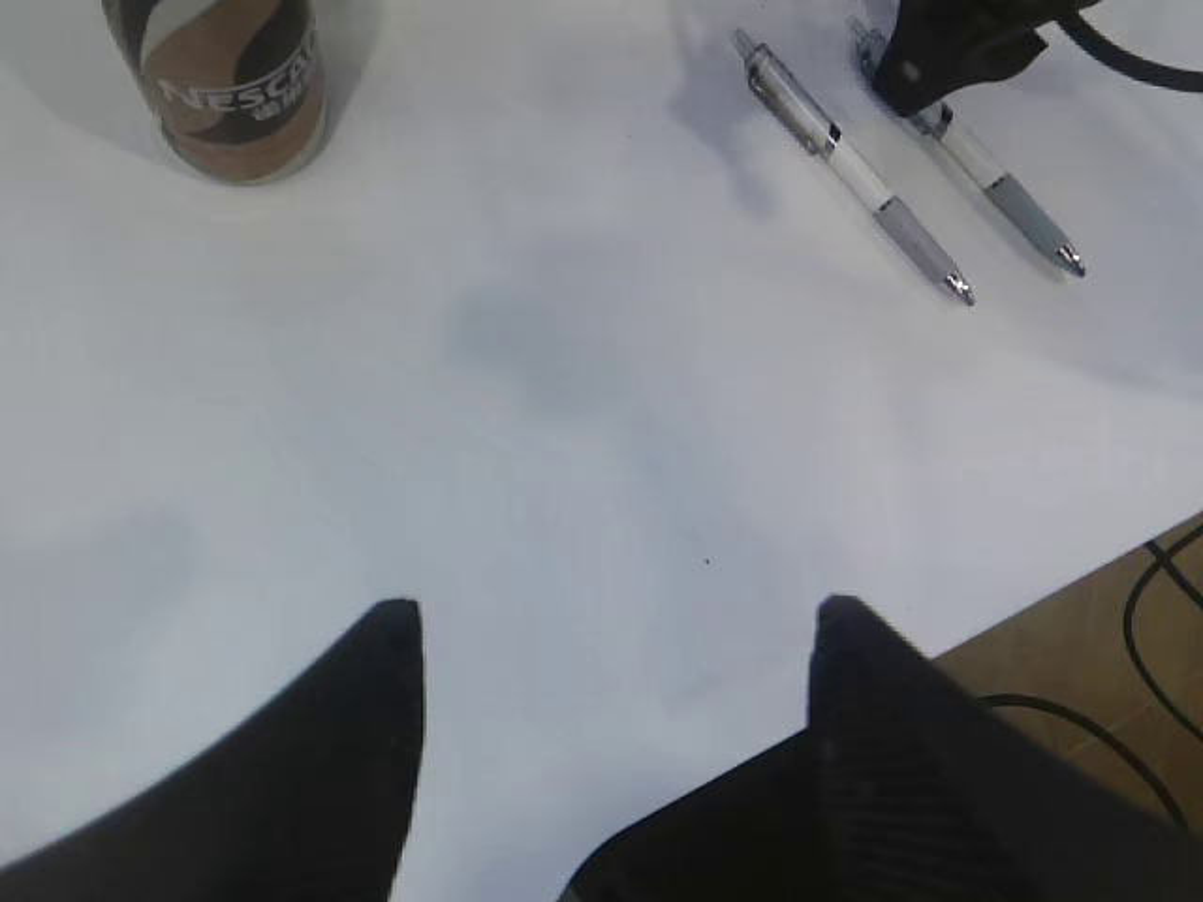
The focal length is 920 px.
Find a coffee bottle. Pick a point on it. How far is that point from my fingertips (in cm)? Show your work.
Where the fingertips would meet: pixel (618, 665), depth ≈ 12.0 cm
Coffee bottle: pixel (234, 85), depth ≈ 27.2 cm
Forward = object depth - fingertip depth = 27.2 - 12.0 = 15.2 cm
Right of the fingertips ≈ -10.9 cm
Down from the fingertips ≈ -13.0 cm
Total distance = sqrt(forward^2 + right^2 + down^2) = sqrt(15.2^2 + (-10.9)^2 + (-13.0)^2) = 22.8 cm
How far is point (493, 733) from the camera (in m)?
0.315
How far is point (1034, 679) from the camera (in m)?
1.150
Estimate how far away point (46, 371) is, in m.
0.308
